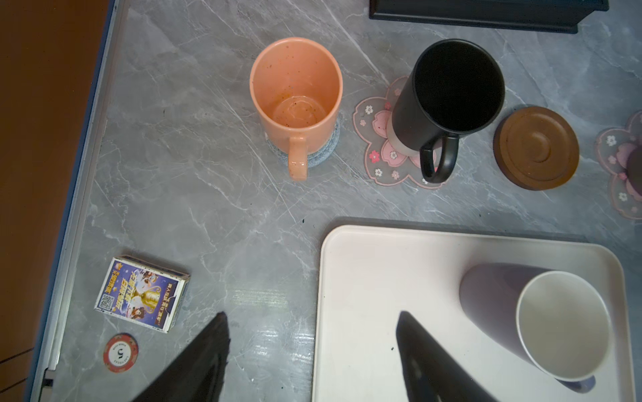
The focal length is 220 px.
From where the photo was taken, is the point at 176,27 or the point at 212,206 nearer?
the point at 212,206

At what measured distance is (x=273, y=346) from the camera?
27.7 cm

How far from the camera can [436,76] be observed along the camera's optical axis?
0.252 m

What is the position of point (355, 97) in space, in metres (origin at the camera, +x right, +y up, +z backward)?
(0.060, 0.133, -0.322)

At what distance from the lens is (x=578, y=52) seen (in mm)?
337

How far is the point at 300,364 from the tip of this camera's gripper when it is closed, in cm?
22.9

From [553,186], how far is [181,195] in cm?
49.2

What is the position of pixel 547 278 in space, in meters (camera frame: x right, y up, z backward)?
(0.225, -0.072, -0.215)

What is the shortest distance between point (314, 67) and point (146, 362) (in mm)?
380

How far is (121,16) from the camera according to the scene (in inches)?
13.21

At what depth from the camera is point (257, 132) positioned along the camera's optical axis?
31.3 cm

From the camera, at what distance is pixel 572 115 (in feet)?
1.060

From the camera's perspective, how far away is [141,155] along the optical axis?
1.002ft

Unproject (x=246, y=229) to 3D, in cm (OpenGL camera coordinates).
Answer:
(-8.7, -4.0, -29.5)

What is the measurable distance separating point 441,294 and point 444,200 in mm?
114

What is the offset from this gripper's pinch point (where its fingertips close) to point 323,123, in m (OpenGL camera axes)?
(0.011, 0.116, -0.119)

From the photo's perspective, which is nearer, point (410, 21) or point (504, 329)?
point (504, 329)

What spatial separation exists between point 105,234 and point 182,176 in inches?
4.63

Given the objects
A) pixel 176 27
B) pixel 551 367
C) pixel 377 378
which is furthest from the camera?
pixel 176 27

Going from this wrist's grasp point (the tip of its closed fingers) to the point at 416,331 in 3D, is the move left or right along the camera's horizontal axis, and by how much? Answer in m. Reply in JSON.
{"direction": "right", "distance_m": 0.037}

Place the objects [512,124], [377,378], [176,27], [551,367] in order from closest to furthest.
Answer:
[551,367] → [377,378] → [512,124] → [176,27]

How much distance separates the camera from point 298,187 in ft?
0.995

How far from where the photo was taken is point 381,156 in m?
0.309

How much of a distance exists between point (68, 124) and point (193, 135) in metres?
0.198

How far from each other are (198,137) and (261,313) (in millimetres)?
234

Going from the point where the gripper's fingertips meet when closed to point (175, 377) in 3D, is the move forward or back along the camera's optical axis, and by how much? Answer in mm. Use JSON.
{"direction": "back", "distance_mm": 31}
